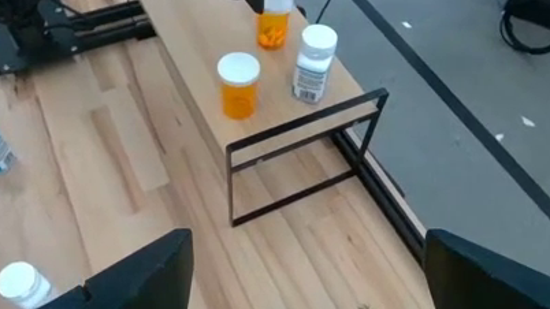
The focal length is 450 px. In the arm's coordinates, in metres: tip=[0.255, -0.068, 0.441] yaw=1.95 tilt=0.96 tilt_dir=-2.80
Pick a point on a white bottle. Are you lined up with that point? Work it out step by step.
White bottle: at (316, 58)
Spot straight below the gripper: below the picture
Error right in the picture ≈ 0.049 m
Error up in the picture ≈ 0.328 m
Picture right, in the arm's axes = (cos(yaw), sin(yaw)) = (cos(1.95), sin(1.95)) = (-0.370, 0.929)
Picture up, in the arm's axes = (-sin(yaw), cos(yaw)) = (-0.929, -0.370)
Move = error right * picture right + error up * picture up = 0.049 * (-0.370, 0.929) + 0.328 * (-0.929, -0.370) = (-0.323, -0.076) m
Goal = tip + move = (0.255, -0.068) + (-0.323, -0.076) = (-0.068, -0.144) m
Length of the move = sqrt((-0.323)^2 + (-0.076)^2) = 0.332 m
Lined up (within 0.02 m)? 0.332 >= 0.02, so no
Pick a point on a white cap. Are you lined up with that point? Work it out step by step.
White cap: at (237, 64)
Spot straight below the gripper: below the picture
Error right in the picture ≈ -0.037 m
Error up in the picture ≈ 0.316 m
Picture right, in the arm's axes = (cos(yaw), sin(yaw)) = (cos(1.95), sin(1.95)) = (-0.370, 0.929)
Picture up, in the arm's axes = (-sin(yaw), cos(yaw)) = (-0.929, -0.370)
Move = error right * picture right + error up * picture up = -0.037 * (-0.370, 0.929) + 0.316 * (-0.929, -0.370) = (-0.280, -0.151) m
Goal = tip + move = (0.255, -0.068) + (-0.280, -0.151) = (-0.025, -0.219) m
Length of the move = sqrt((-0.280)^2 + (-0.151)^2) = 0.318 m
Lined up (within 0.02 m)? 0.318 >= 0.02, so no
